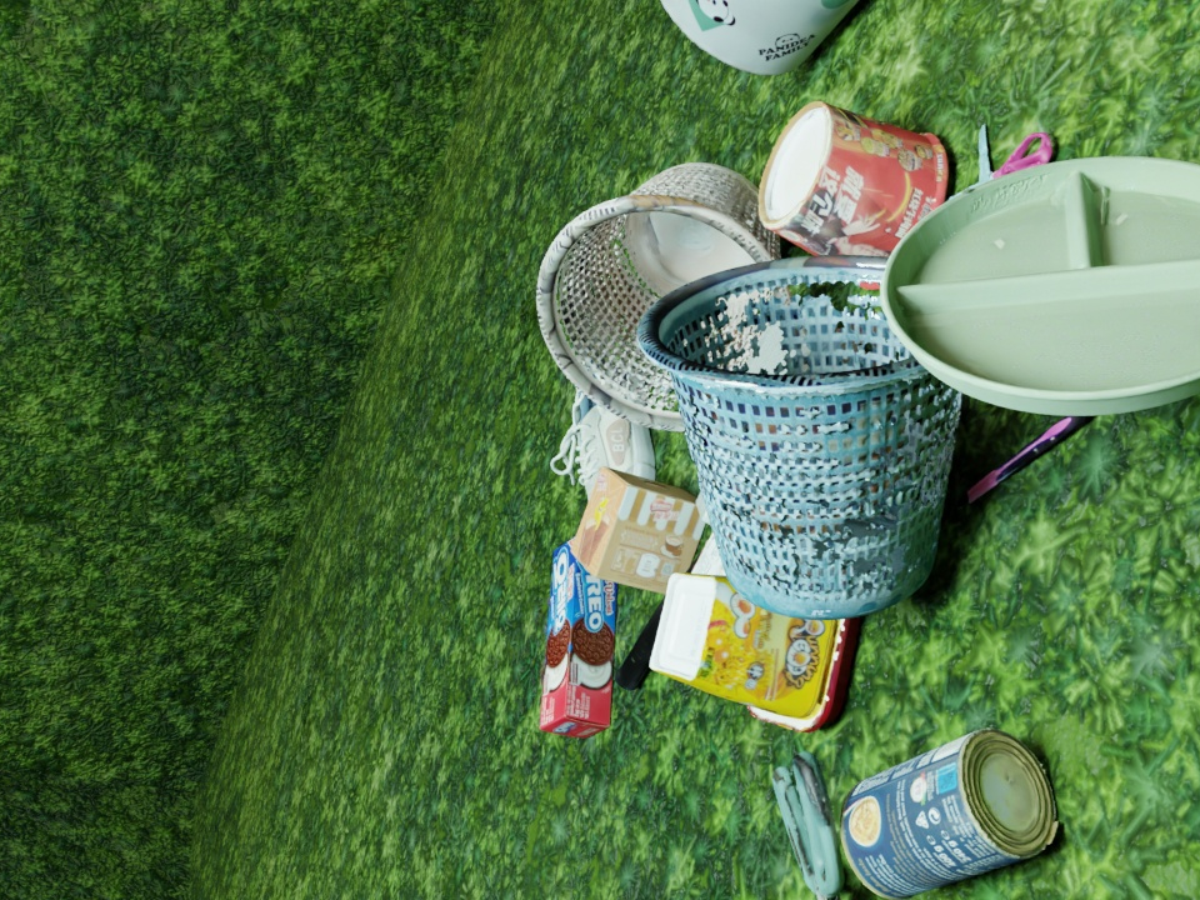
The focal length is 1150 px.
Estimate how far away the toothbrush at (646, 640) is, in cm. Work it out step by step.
Opposite edges: (717, 551), (619, 686)
Actual size across the line of sight: about 15.8 cm
Apparent size = sqrt((717 - 619)^2 + (686 - 551)^2) = 167 px
Distance = focal length * actual size / apparent size = 1150 * 15.8 / 167 = 108.8 cm
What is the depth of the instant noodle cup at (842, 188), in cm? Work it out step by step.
Opposite edges: (760, 178), (949, 178)
Actual size across the line of sight: about 15.5 cm
Apparent size = 949 - 760 = 189 px
Distance = focal length * actual size / apparent size = 1150 * 15.5 / 189 = 94.3 cm
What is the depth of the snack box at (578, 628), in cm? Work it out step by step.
Opposite edges: (569, 544), (558, 734)
Actual size across the line of sight: about 20.2 cm
Apparent size = sqrt((569 - 558)^2 + (734 - 544)^2) = 190 px
Distance = focal length * actual size / apparent size = 1150 * 20.2 / 190 = 122.3 cm
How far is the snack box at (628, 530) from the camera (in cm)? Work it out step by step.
Opposite edges: (583, 514), (695, 552)
Actual size across the line of sight: about 11.5 cm
Apparent size = sqrt((695 - 583)^2 + (552 - 514)^2) = 118 px
Distance = focal length * actual size / apparent size = 1150 * 11.5 / 118 = 112.1 cm
